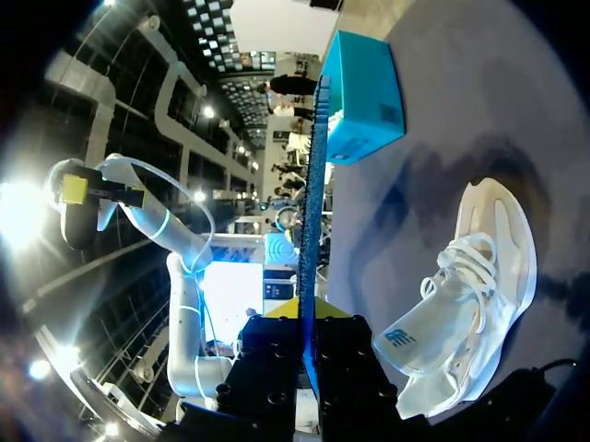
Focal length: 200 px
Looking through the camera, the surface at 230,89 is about 6.122 metres away.
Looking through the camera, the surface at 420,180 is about 0.307 metres away.
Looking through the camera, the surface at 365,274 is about 0.547 metres away.
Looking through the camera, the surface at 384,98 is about 0.320 metres away.
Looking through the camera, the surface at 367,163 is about 0.537 metres away.
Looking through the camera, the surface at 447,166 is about 0.235 metres away.
